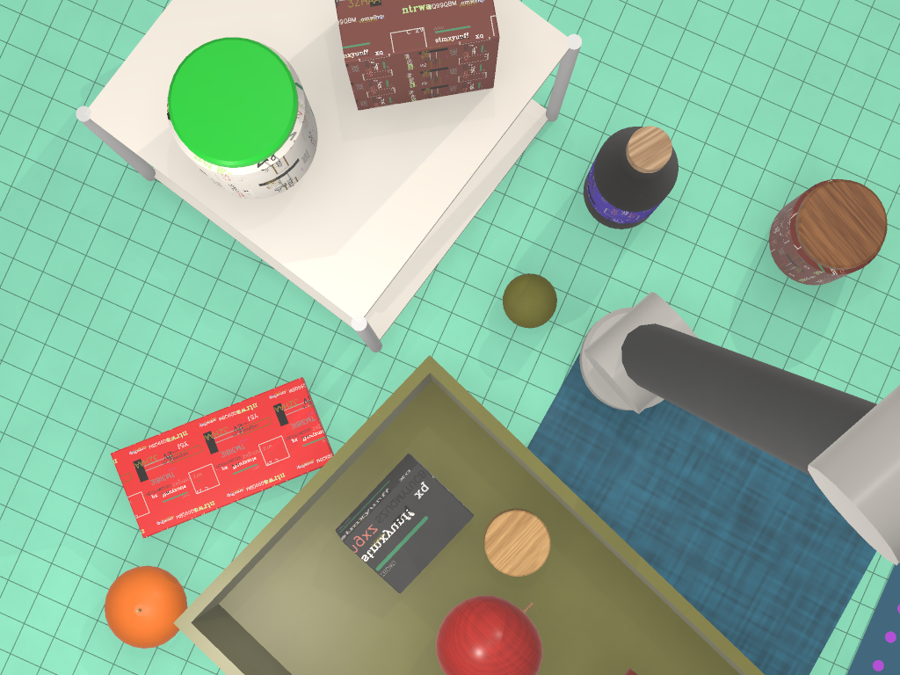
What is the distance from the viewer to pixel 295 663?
60.88 inches

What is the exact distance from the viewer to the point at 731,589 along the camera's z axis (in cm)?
155.3

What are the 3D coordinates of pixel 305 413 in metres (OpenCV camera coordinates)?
(-0.113, 0.059, 1.540)

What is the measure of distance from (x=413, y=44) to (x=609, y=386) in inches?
18.63

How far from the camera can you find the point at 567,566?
1.55 m

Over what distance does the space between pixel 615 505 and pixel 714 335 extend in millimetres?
157

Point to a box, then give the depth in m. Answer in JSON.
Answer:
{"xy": [403, 523], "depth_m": 1.509}

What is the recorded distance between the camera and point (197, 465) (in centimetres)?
153.8

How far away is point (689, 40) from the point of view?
1.58 meters

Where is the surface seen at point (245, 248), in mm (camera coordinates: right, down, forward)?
(-163, -71, 1570)

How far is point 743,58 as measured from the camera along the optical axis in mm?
1578

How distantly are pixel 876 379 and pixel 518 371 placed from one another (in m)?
0.28

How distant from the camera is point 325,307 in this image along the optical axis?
5.115 ft

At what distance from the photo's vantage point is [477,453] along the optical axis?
155.6 cm

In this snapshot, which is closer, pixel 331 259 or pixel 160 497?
pixel 331 259

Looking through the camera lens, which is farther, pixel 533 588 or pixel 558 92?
pixel 533 588

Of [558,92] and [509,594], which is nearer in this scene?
[558,92]

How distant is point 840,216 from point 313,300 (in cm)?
41.7
